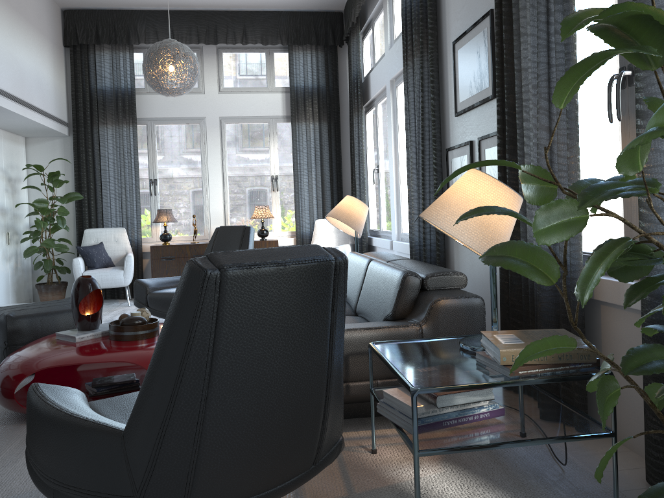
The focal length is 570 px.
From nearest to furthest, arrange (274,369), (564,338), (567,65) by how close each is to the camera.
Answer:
1. (564,338)
2. (274,369)
3. (567,65)

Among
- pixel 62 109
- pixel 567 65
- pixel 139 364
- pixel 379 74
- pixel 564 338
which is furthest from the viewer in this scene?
pixel 62 109

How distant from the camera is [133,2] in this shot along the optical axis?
6374 millimetres

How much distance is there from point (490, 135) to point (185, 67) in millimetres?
3139

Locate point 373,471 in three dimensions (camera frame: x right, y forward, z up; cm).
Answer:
(14, 196, -84)

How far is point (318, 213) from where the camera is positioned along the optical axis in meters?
6.89

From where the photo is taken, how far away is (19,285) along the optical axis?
20.4 ft

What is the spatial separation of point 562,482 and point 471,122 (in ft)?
6.97

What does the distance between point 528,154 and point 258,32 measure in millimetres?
4913

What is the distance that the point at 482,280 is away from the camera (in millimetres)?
3335

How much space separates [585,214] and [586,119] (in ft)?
4.98

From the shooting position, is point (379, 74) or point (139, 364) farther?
point (379, 74)

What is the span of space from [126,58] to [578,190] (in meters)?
6.38

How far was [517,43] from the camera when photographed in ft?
8.41

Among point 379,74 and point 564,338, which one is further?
point 379,74

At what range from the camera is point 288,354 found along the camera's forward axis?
49.5 inches

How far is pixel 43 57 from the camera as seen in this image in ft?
19.1

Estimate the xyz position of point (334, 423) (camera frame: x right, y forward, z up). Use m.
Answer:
(0.01, 1.45, -0.50)

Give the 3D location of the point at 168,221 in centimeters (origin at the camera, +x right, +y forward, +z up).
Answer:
(-180, 631, 5)

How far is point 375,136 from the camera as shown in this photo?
6.24 meters

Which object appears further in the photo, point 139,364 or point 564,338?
point 139,364

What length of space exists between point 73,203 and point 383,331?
5.45m

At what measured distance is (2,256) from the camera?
5834 mm
